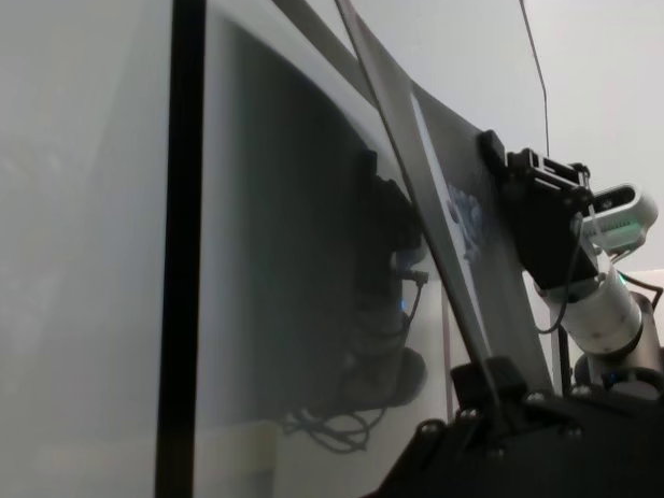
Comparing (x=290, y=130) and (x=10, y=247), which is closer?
(x=10, y=247)

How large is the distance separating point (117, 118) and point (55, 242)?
3.8cm

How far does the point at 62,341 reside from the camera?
148 mm

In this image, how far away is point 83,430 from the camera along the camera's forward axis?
0.15 m

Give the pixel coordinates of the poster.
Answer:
(467,213)

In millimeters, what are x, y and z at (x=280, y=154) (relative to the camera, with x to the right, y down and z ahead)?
(-19, -36, 244)

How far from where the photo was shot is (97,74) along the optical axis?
16.2cm

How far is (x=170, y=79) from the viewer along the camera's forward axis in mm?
187

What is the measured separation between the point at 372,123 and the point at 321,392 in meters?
0.15

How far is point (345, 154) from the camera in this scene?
0.993 ft

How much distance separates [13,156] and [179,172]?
53mm

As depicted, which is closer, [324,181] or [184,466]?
[184,466]

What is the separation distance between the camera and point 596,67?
60.50 inches

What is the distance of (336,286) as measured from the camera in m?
0.28

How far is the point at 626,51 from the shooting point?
1506 millimetres

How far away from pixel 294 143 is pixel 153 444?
0.13 meters

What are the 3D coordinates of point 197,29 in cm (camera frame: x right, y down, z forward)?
(-4.1, -6.7, 20.0)

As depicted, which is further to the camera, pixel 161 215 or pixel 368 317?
pixel 368 317

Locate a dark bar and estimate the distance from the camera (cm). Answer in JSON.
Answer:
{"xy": [182, 246], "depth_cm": 18.8}
